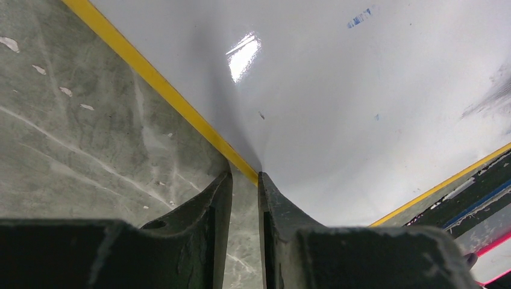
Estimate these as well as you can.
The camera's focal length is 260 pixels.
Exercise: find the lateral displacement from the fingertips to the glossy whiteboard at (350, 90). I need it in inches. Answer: Right by 2.2 inches
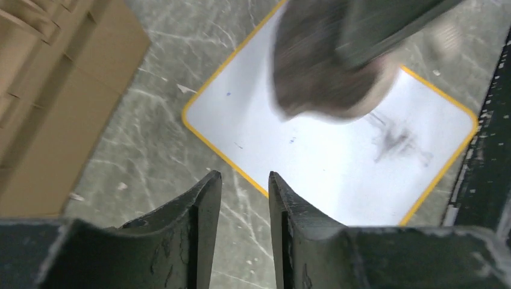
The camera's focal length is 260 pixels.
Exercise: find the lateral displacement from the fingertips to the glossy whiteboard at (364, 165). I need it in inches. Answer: Right by 6.3 inches
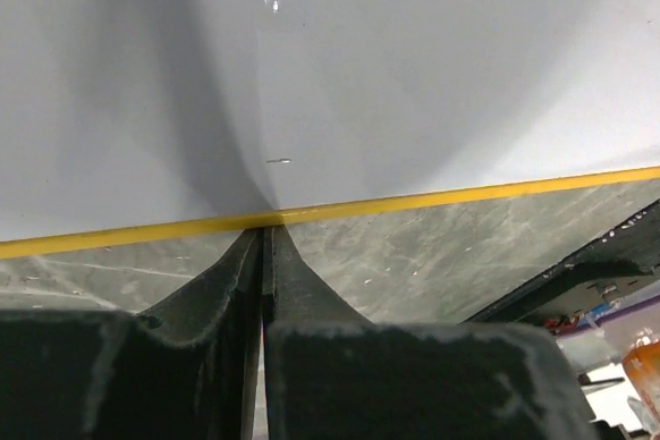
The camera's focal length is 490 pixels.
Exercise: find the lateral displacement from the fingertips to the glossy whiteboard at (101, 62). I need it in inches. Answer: Left by 1.1 inches
